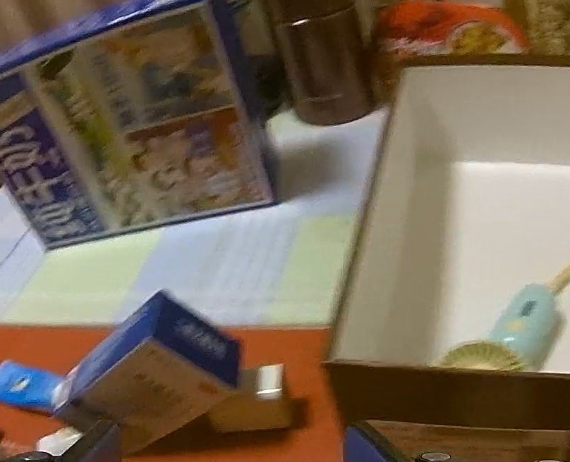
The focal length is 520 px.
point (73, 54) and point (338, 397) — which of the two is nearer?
point (338, 397)

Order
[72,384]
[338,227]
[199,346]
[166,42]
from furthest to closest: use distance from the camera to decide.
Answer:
1. [338,227]
2. [166,42]
3. [72,384]
4. [199,346]

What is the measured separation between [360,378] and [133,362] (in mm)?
124

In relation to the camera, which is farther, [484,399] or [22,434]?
[22,434]

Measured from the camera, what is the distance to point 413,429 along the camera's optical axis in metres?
0.233

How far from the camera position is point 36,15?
1553 mm

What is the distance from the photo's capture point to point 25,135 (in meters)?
0.473

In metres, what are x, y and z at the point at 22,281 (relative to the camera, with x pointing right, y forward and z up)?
(-0.292, 0.540, -0.051)

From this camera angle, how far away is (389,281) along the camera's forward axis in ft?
1.170

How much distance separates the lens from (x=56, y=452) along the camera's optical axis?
31.9 centimetres

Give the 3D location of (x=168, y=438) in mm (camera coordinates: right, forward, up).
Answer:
(-80, 341, -143)

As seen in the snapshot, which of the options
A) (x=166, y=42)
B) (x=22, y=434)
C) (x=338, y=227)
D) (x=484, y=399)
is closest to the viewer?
(x=484, y=399)

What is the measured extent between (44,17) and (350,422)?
69.15 inches

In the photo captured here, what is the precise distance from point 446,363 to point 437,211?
0.191 meters

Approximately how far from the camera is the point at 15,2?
1.513 m

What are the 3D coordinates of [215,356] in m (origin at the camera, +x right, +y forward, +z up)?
(-0.039, 0.289, -0.070)

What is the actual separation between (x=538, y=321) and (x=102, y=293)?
38.3 cm

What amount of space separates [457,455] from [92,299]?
0.370 m

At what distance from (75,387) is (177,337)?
0.294 ft

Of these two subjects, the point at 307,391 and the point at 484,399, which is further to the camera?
the point at 307,391

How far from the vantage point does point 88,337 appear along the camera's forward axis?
0.444 metres

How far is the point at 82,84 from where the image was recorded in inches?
17.38

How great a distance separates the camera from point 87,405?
0.296 metres
